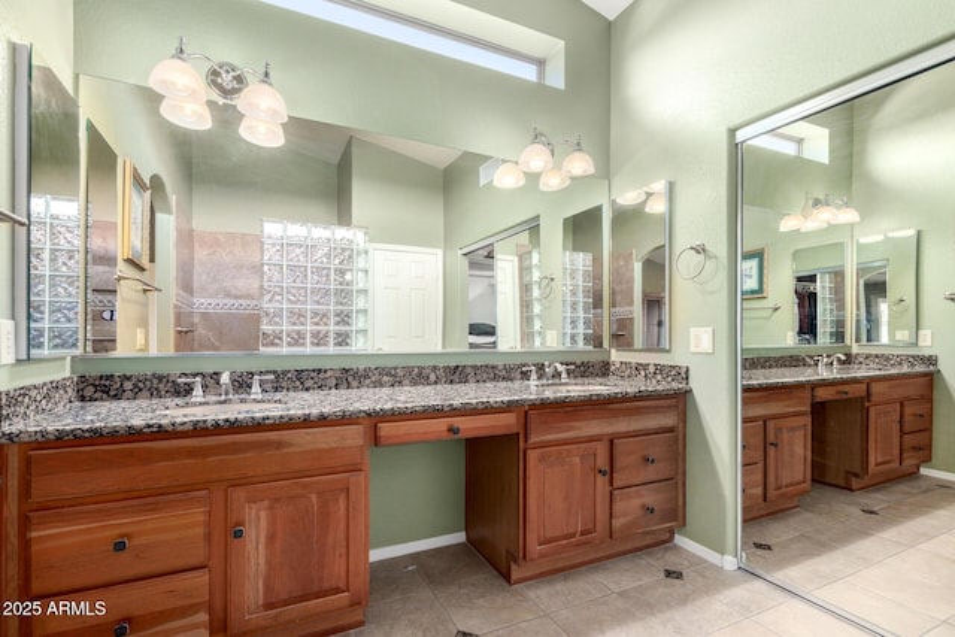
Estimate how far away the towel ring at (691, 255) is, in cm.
227.0
